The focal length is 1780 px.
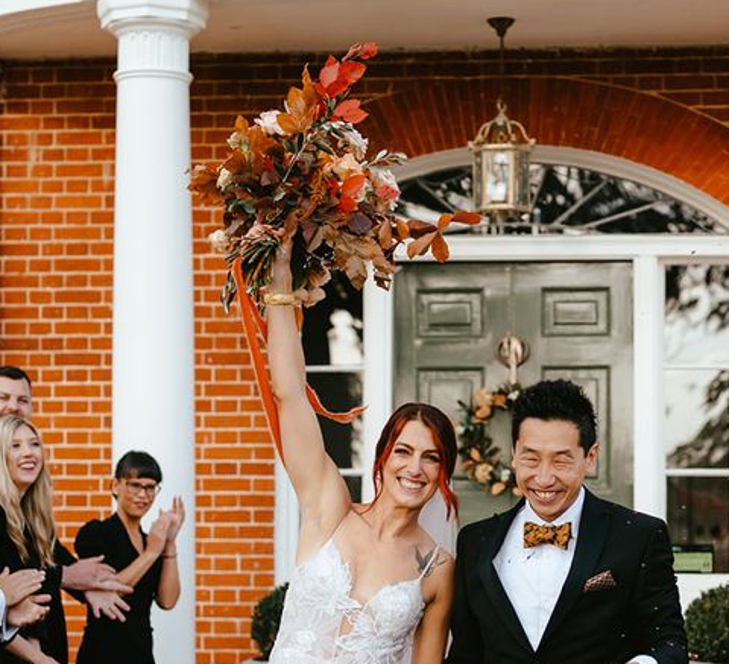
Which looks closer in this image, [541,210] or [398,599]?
[398,599]

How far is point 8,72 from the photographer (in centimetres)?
1003

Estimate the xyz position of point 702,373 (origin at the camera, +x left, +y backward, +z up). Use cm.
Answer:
(-187, -976, -23)

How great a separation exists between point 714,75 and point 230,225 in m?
5.28

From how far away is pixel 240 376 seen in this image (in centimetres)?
978

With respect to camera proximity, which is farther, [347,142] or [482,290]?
[482,290]

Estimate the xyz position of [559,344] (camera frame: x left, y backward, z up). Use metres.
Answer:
(-1.08, -9.78, -0.07)

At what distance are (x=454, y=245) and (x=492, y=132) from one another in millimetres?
811

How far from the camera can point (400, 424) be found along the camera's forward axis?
4889 millimetres

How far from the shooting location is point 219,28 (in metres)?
9.17

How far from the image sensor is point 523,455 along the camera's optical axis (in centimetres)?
469

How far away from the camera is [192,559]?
8317 mm

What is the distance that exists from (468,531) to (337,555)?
40 cm

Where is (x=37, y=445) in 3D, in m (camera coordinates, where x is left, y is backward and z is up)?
(1.14, -6.27, -0.40)

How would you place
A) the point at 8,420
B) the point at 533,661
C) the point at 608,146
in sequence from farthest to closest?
the point at 608,146, the point at 8,420, the point at 533,661

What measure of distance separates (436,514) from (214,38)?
4.67 meters

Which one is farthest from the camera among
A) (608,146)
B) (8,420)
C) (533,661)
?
(608,146)

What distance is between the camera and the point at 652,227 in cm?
975

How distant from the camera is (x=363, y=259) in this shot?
16.0ft

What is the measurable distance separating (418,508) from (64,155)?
548 cm

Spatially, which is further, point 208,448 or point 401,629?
point 208,448

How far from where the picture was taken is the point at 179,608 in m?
8.14

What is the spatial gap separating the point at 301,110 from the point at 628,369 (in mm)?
5332
